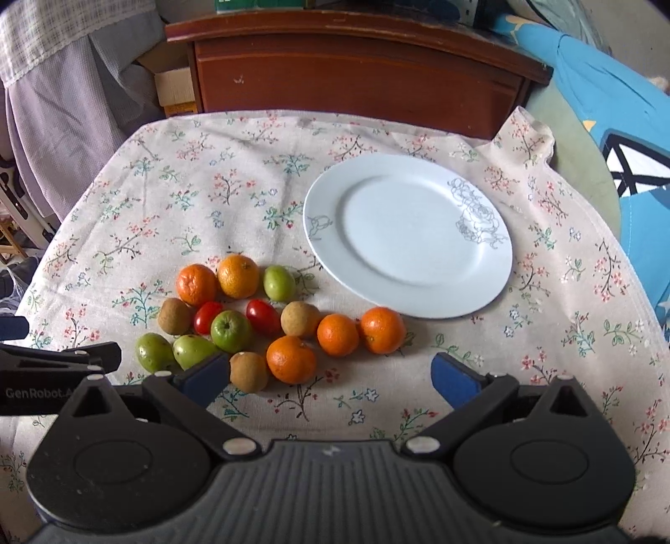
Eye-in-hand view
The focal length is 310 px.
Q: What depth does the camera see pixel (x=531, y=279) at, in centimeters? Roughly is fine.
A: The depth is 27 centimeters.
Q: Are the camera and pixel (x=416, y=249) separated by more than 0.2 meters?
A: yes
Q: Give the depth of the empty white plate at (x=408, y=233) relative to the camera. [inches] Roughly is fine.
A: Looks like 11 inches.
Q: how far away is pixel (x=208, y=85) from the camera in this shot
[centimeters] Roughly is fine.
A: Estimated at 34 centimeters.
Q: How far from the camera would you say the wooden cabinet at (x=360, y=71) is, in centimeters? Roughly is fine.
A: Approximately 32 centimeters.
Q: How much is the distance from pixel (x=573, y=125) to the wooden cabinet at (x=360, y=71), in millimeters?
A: roughly 263 millimeters
